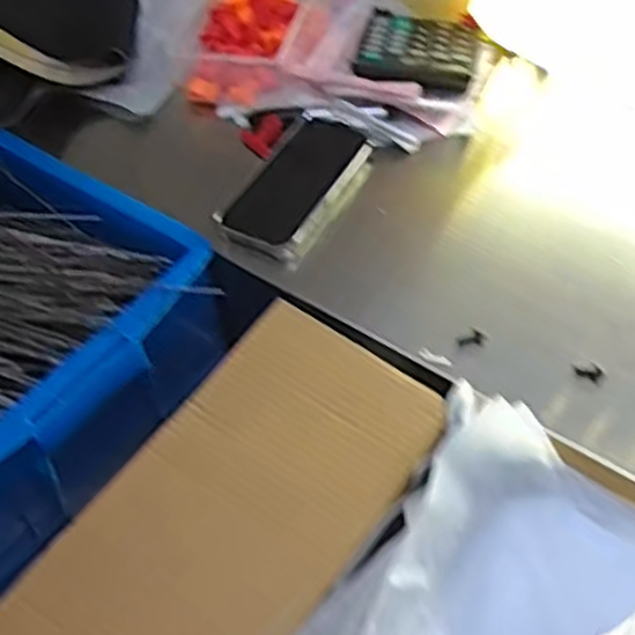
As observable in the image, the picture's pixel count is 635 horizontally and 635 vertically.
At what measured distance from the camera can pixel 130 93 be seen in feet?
2.708

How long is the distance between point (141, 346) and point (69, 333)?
62 millimetres

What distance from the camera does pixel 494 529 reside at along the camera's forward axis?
1.823ft

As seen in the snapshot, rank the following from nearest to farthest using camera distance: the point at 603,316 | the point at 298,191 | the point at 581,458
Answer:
1. the point at 581,458
2. the point at 603,316
3. the point at 298,191

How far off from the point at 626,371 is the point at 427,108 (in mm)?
307

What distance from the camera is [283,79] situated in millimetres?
788

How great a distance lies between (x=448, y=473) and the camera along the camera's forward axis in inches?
21.21

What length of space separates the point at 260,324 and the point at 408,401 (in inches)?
4.74

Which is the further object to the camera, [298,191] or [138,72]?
[138,72]

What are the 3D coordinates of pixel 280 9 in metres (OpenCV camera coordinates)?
(-0.032, -0.295, 0.827)

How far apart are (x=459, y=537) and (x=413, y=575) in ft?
0.145

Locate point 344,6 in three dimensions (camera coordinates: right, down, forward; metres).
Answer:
(0.030, -0.322, 0.884)

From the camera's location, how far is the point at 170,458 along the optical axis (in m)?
0.575

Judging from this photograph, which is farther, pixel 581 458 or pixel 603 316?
pixel 603 316

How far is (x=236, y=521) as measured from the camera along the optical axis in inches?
22.02

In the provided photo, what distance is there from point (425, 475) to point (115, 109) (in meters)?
0.477

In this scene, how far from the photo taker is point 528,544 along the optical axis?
556 mm

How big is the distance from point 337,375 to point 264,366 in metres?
0.050

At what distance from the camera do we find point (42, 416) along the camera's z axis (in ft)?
1.959

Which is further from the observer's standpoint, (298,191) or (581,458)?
(298,191)

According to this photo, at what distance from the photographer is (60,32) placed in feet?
3.044

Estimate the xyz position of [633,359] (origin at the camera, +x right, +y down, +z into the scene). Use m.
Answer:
(0.229, 0.030, 0.592)

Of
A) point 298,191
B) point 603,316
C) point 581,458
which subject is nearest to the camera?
point 581,458
